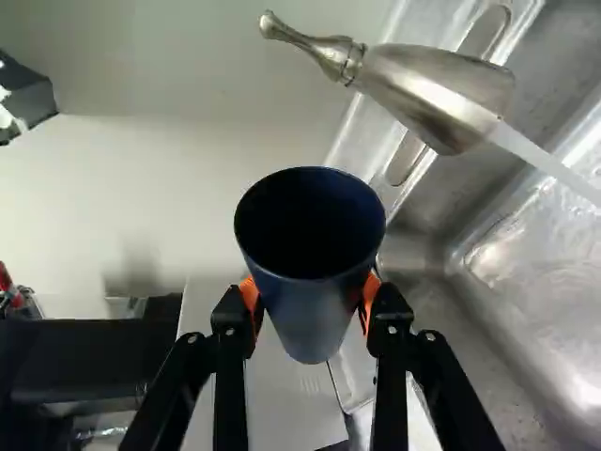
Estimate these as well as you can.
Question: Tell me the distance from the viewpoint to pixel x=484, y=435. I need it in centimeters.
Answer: About 7.8cm

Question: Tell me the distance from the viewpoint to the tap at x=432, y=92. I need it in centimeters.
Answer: About 12.7cm

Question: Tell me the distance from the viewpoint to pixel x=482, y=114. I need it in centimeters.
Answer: About 11.7cm

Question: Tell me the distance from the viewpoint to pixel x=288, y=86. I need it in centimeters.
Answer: About 36.9cm

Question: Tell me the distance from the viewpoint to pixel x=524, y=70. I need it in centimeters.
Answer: About 27.5cm

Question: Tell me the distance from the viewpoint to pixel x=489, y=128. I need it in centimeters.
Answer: About 11.8cm

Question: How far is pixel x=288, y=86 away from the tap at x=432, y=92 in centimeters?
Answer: About 30.9cm

